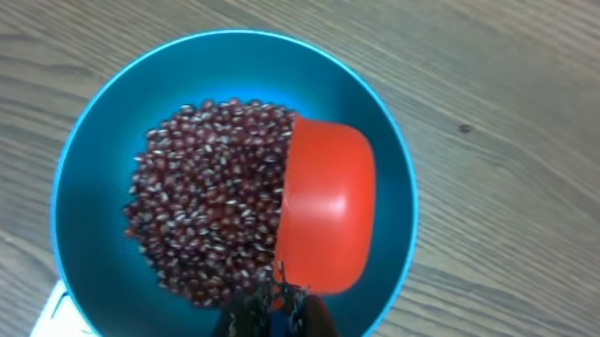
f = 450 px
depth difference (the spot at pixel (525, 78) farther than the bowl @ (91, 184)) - 5.0 inches
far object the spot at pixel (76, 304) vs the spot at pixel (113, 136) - The spot at pixel (113, 136)
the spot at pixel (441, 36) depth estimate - 13.3 inches
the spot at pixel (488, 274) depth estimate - 12.7 inches
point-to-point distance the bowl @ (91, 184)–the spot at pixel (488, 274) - 10.6 inches
